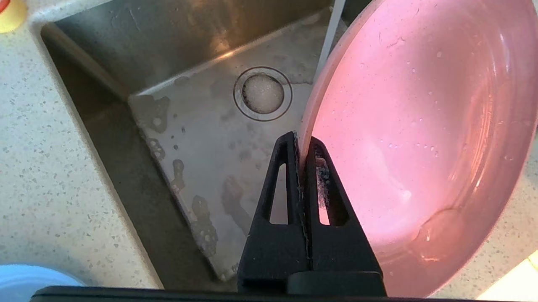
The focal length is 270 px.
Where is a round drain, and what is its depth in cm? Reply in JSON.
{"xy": [262, 88], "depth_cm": 55.1}
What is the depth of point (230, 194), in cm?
49.4
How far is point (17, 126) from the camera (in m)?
0.278
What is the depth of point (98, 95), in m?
0.392
